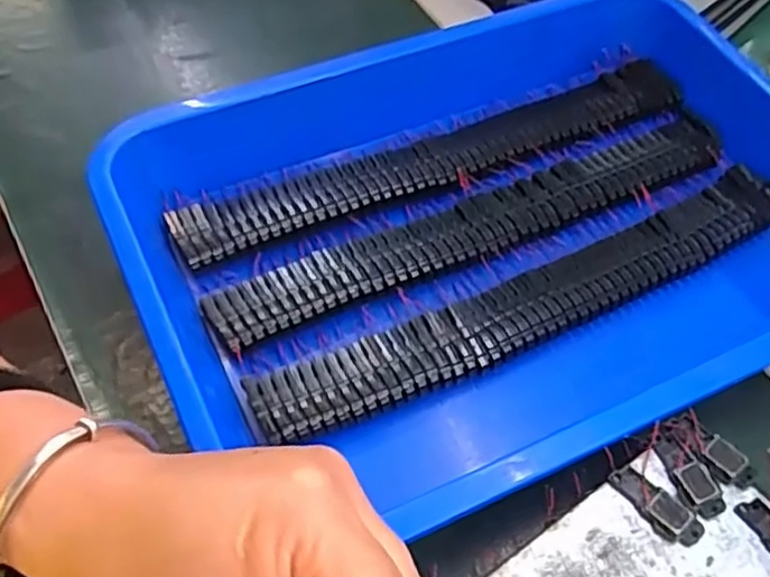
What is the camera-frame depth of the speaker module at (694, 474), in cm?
30.7
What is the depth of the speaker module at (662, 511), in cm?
30.0
